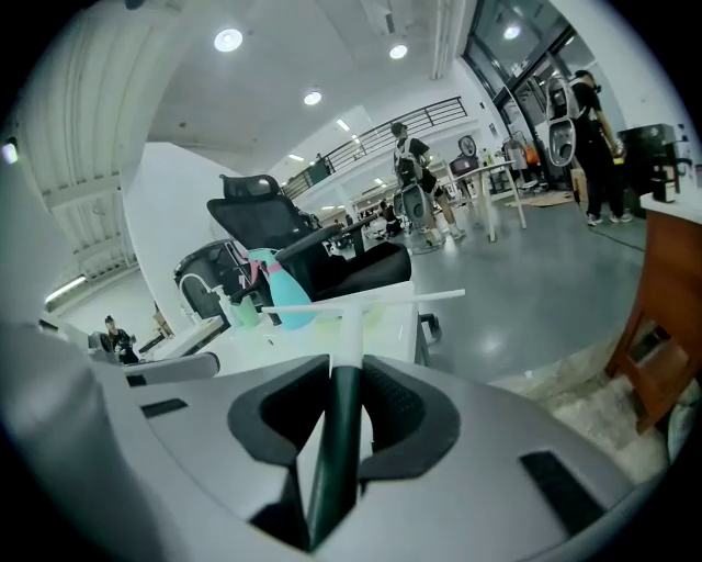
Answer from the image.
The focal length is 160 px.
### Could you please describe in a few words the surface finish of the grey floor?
Smooth and slightly shiny

### i need the depth for the slim T-shaped squeegee at pixel <352, 328>
Measure in metres. Leave out the unit.
0.124

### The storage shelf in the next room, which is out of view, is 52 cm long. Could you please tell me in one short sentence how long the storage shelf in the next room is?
The storage shelf in the next room is 52 cm long.

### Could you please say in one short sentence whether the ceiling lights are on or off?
The ceiling lights are on.

### Compute the depth of the spot at <206, 177> in camera coordinates. Measure in metres. Leave out the unit.
2.183

### Which is closer: the spot at <457, 389>, the spot at <350, 158>?
spot at <457, 389>

### Which of the spot at <213, 253> or the spot at <298, 350> is the shorter distance from the camera?
spot at <298, 350>

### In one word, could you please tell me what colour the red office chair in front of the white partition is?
Black

